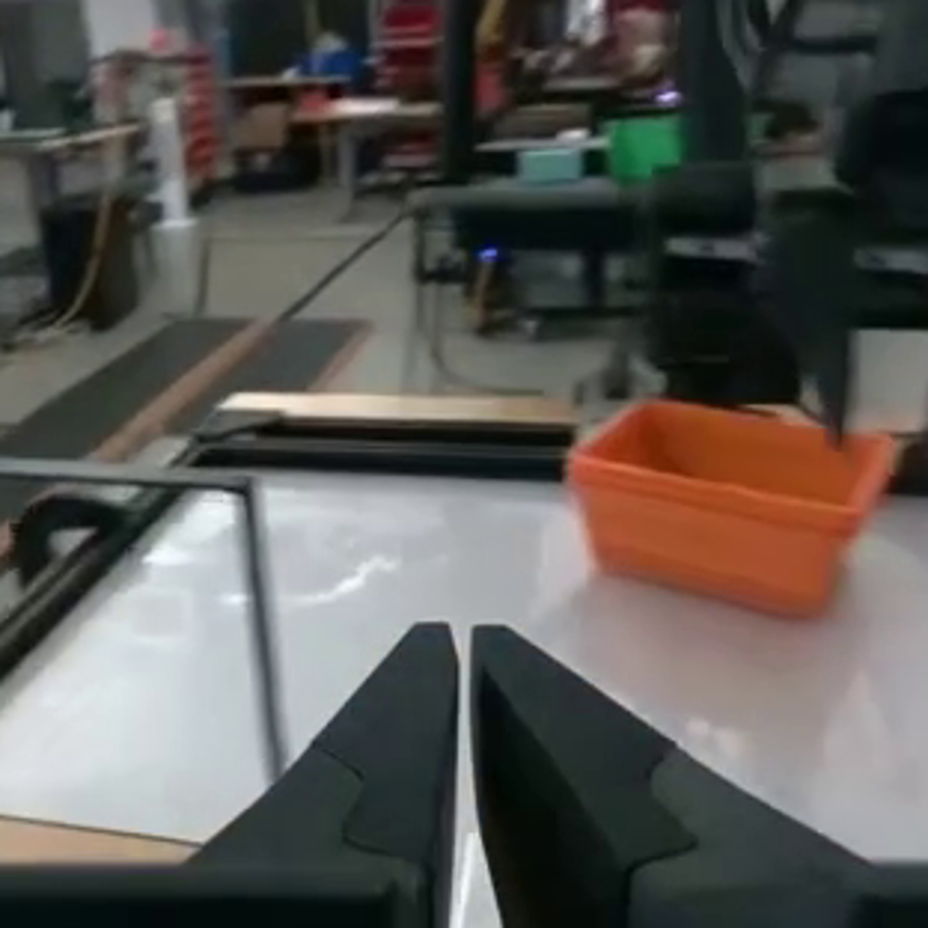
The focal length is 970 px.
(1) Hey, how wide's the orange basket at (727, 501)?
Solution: Best guess: 0.145m.
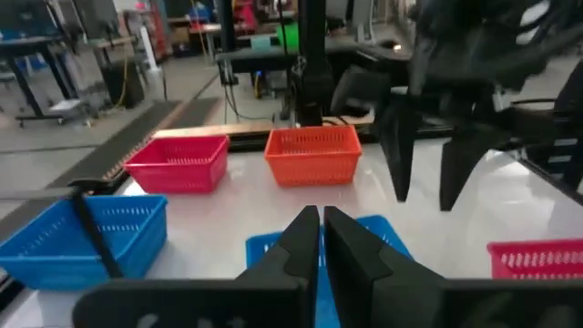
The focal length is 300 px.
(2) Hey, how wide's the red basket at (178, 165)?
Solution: Best guess: 0.161m.
